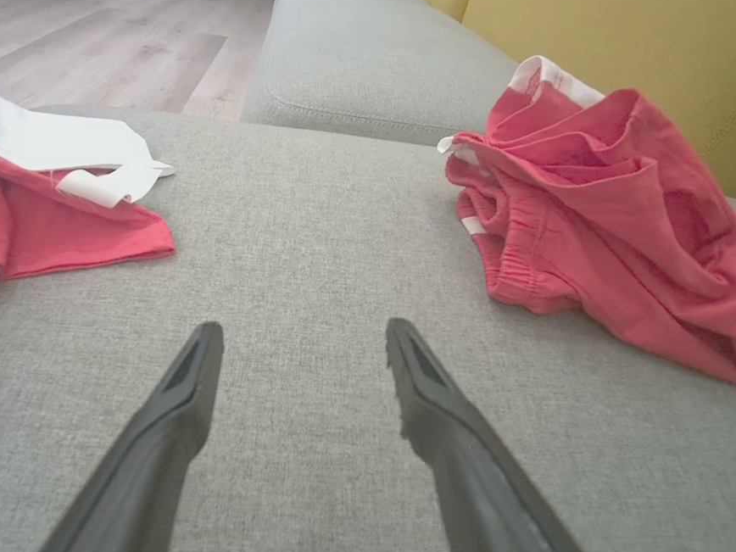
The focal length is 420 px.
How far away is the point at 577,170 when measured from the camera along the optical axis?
0.696ft

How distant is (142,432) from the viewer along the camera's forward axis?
0.221ft

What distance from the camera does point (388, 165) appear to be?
34.7cm

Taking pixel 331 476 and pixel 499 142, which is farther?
pixel 499 142

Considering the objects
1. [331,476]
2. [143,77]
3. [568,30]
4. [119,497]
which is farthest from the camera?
[143,77]

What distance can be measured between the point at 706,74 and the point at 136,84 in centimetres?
151.9

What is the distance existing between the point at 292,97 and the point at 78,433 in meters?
0.520

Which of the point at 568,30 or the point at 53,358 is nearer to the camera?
the point at 53,358

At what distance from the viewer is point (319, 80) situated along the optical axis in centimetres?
58.7

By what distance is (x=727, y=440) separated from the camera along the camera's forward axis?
20.2cm

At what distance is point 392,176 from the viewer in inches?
12.96

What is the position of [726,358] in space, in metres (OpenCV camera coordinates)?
(0.172, 0.040, 0.219)

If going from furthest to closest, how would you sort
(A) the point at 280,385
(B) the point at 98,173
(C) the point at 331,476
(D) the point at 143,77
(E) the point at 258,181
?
(D) the point at 143,77, (E) the point at 258,181, (B) the point at 98,173, (A) the point at 280,385, (C) the point at 331,476

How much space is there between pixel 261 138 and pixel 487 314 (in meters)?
0.241

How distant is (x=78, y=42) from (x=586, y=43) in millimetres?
1857

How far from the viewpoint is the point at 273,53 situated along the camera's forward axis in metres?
0.706

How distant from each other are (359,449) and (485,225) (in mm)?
150

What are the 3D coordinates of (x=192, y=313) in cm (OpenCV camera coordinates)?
(-8.1, 1.7, 18.2)

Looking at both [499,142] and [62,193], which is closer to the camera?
[62,193]

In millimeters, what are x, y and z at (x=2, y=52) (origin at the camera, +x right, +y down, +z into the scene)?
(-1364, -852, 1362)

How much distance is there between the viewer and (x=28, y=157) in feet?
0.645

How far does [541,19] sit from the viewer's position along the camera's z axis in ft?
3.304

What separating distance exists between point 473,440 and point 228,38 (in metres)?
2.422
